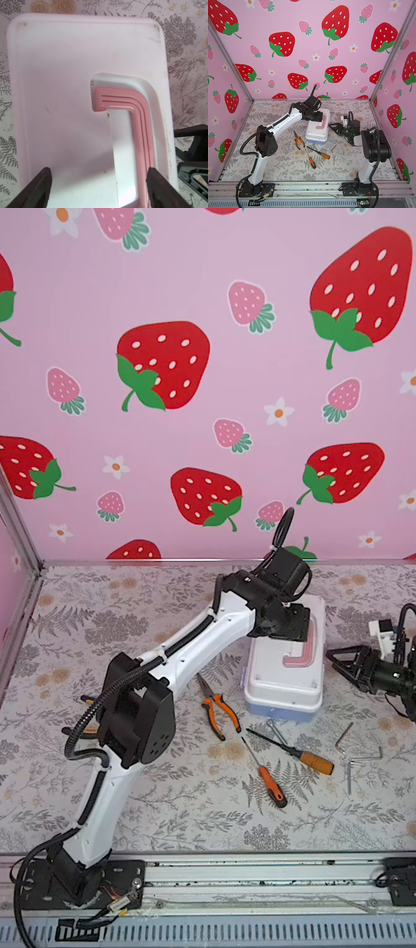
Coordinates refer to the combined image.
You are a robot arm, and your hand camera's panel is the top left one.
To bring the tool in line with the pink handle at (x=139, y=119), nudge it right.
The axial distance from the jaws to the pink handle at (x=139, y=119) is 0.040 m.
